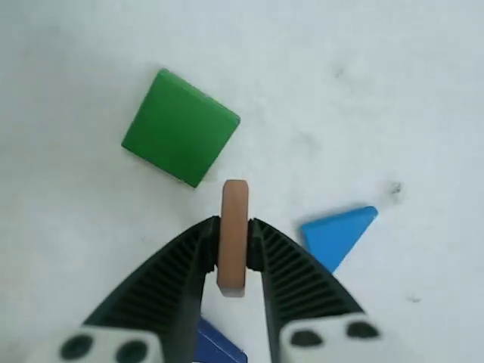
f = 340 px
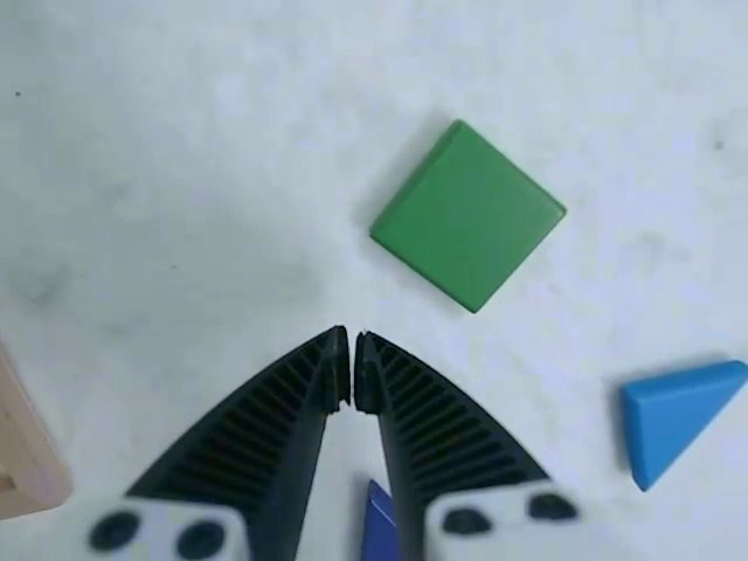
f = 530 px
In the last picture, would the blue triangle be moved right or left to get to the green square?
left
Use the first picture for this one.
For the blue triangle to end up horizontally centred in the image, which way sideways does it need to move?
left
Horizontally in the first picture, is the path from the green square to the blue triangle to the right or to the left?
right
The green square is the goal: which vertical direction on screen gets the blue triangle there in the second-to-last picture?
up
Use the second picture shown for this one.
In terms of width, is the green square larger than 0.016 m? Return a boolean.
true
